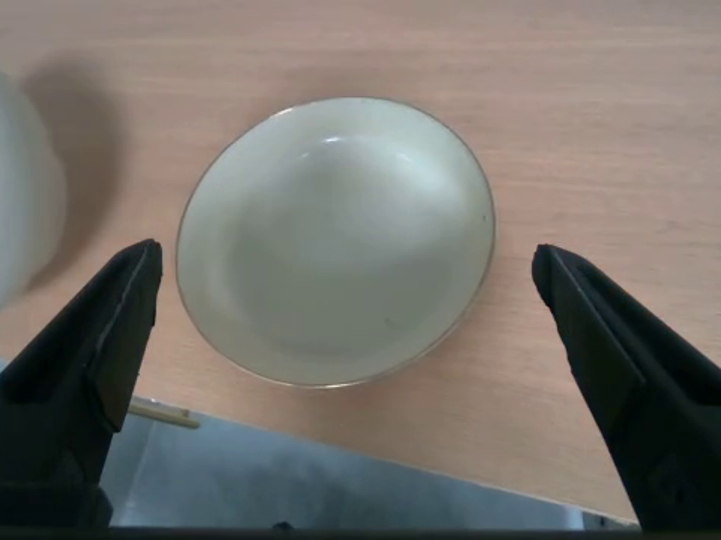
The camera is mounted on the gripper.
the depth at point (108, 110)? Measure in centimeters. 32.9 cm
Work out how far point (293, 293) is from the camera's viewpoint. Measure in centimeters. 24.1 cm
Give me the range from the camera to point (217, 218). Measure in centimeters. 26.4 cm
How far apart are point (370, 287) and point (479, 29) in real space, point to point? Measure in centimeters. 18.5 cm
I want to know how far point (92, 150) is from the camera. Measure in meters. 0.312 m
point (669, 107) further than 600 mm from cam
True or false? false
